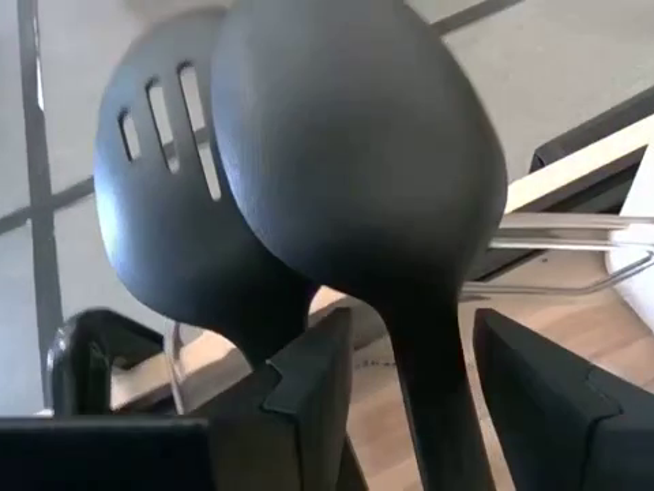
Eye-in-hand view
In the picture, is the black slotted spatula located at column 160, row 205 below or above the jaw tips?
Above
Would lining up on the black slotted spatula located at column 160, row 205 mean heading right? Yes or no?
No
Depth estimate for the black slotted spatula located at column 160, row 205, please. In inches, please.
Approximately 4 inches
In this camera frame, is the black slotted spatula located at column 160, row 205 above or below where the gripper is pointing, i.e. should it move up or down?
Up
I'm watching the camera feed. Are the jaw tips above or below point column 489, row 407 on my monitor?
Above
